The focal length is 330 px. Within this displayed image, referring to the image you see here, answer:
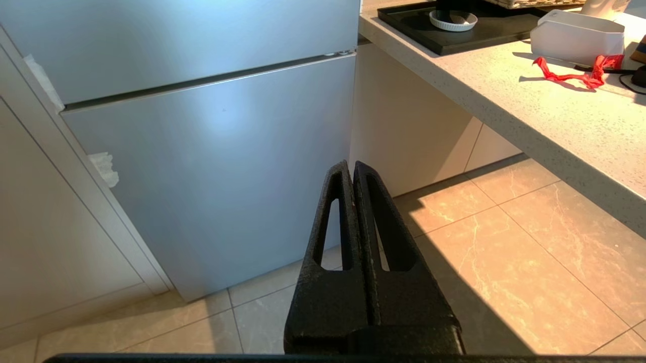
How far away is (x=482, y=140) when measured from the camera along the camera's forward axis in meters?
1.416

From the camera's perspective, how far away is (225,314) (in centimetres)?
115.3

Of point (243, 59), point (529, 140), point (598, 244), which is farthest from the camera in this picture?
point (598, 244)

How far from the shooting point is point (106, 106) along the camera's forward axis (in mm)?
627

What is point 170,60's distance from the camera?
2.045 ft

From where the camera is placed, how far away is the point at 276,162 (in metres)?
0.899

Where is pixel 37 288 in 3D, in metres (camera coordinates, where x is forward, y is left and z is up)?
(0.953, 0.827, -0.301)

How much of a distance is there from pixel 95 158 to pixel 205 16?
36.9 cm

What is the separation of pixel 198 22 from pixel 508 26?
2.149 ft

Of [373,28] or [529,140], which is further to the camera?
[373,28]

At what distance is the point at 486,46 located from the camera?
672 millimetres

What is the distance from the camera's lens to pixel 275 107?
786mm

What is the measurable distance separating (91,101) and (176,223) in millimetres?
380

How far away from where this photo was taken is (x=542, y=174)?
167.2cm

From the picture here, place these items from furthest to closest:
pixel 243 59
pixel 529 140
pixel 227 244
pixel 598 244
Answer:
pixel 598 244 → pixel 227 244 → pixel 243 59 → pixel 529 140

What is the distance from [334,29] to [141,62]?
15.48 inches

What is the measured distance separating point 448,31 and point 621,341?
125.9cm

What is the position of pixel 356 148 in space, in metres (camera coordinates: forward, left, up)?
(1.117, -0.109, 0.119)

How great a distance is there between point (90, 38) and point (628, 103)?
2.890ft

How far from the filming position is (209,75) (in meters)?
0.674

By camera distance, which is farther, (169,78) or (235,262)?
(235,262)

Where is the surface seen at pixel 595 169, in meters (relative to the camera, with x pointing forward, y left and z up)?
(0.409, -0.340, 0.018)

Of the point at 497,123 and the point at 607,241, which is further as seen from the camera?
the point at 607,241
